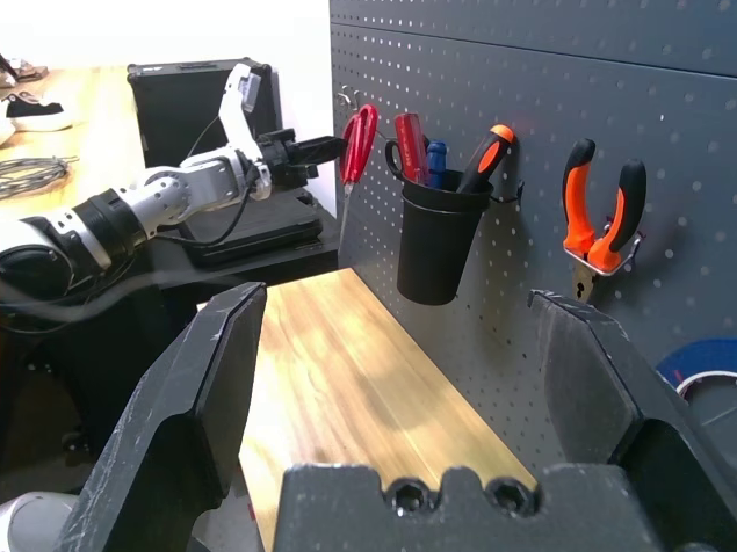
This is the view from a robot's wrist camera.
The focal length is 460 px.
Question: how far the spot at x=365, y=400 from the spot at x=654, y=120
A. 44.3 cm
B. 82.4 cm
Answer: A

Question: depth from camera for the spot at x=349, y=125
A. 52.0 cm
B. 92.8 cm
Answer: A

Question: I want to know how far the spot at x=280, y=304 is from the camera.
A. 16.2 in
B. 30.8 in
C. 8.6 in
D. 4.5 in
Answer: B

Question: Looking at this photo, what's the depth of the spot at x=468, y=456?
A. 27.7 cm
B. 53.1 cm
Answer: B

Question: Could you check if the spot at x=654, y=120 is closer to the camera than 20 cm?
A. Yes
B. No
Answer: B

